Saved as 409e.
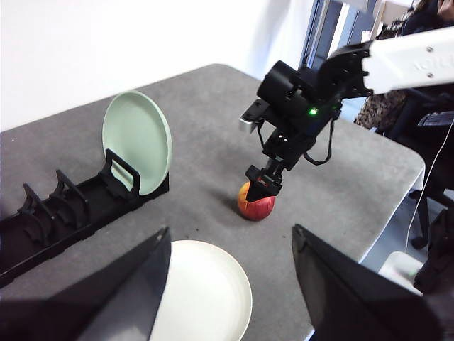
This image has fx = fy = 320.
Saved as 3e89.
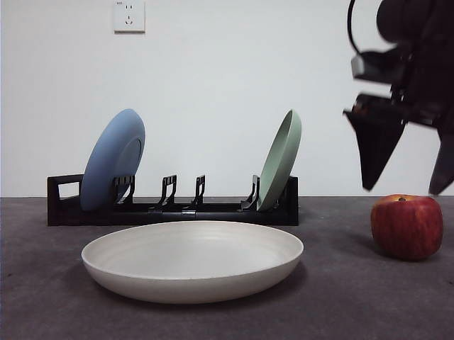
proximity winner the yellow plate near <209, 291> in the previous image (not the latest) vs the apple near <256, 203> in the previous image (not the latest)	yellow plate
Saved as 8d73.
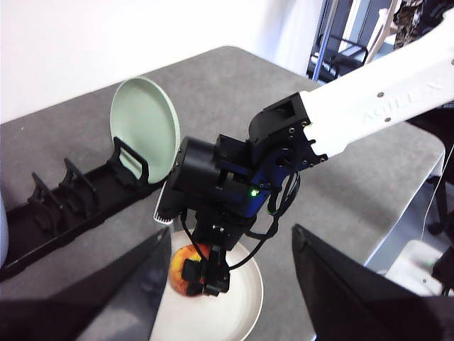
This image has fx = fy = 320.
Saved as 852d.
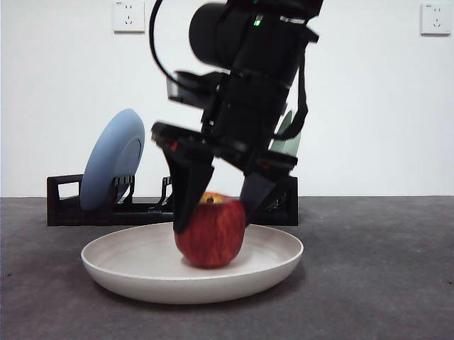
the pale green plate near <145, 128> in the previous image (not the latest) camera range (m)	0.631
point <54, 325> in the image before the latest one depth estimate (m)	0.059
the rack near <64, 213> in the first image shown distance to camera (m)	0.584
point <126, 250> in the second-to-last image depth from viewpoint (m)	0.538
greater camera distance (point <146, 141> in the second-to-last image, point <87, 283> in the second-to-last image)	point <146, 141> in the second-to-last image
